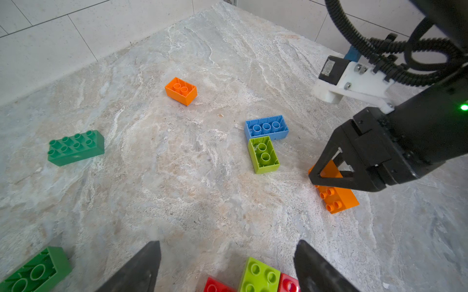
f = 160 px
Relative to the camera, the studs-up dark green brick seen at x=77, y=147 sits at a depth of 9.1 in.
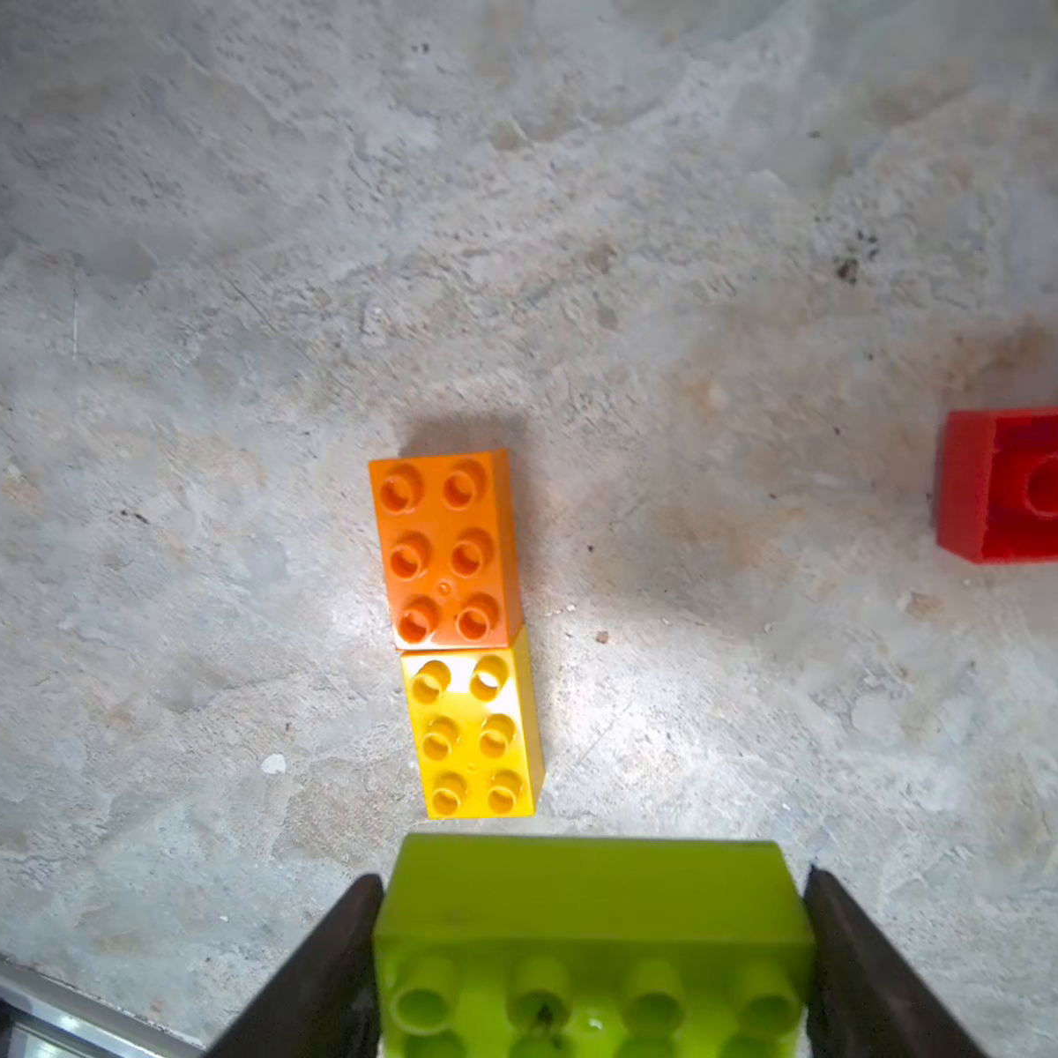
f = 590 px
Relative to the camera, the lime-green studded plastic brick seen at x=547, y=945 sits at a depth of 3.1 in.
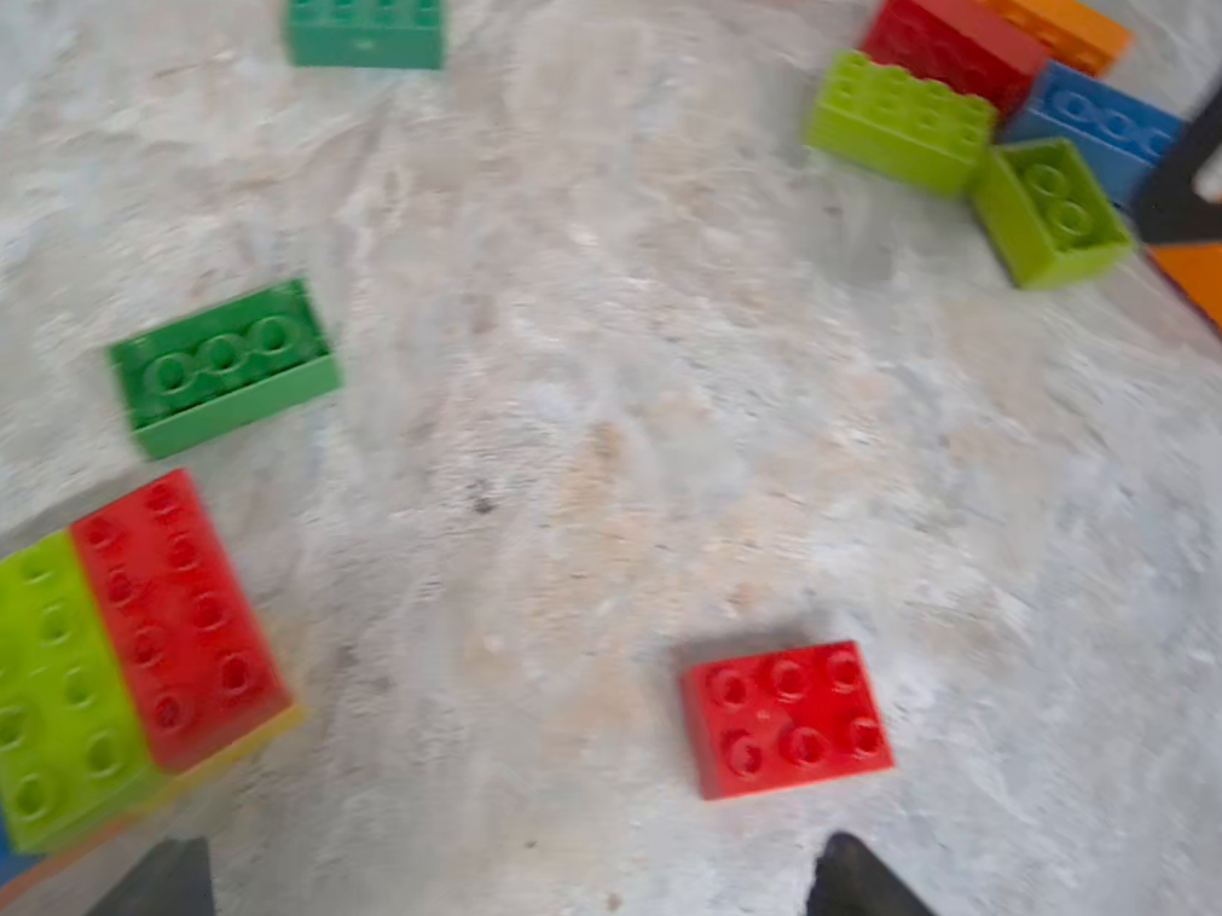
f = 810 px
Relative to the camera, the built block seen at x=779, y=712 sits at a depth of 8.4 in.
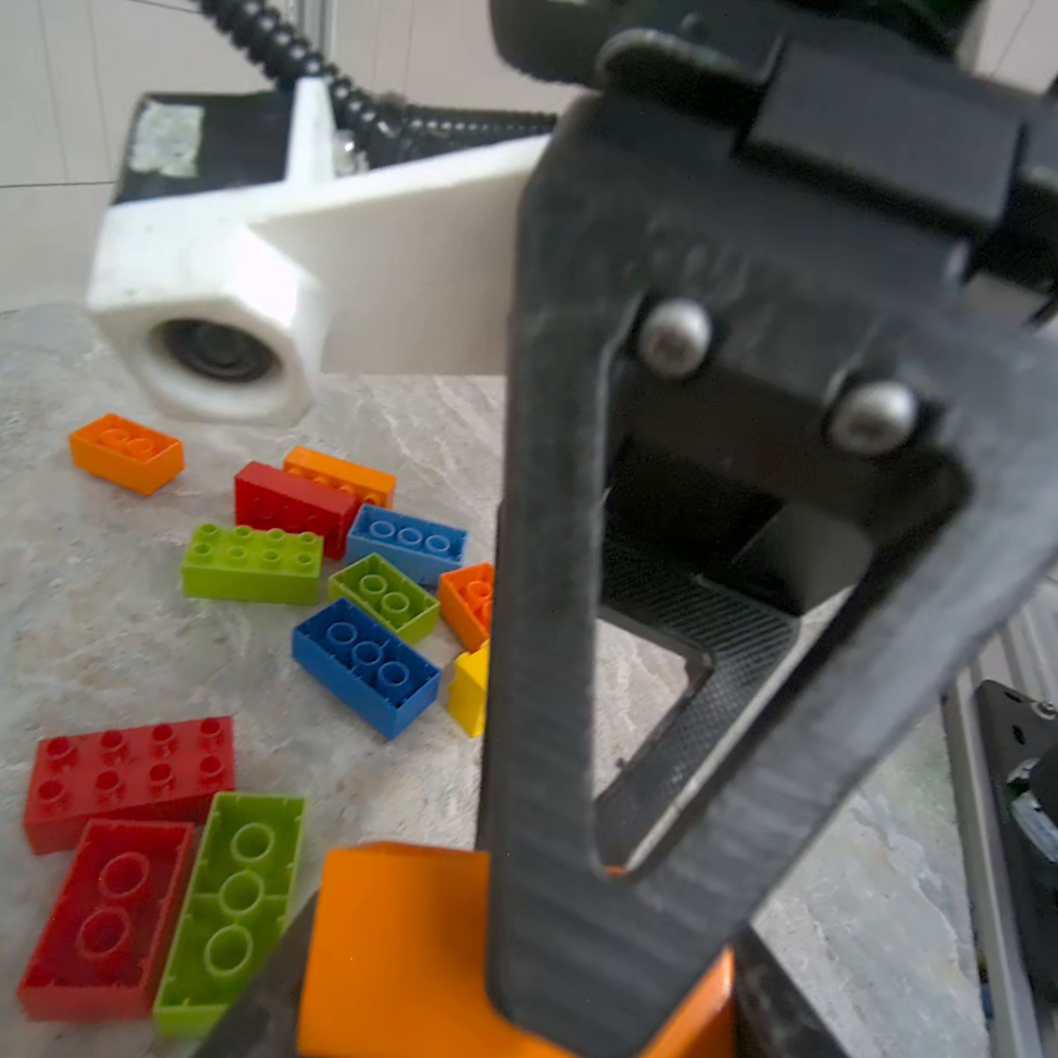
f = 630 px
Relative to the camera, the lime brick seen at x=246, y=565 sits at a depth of 12.1 in.
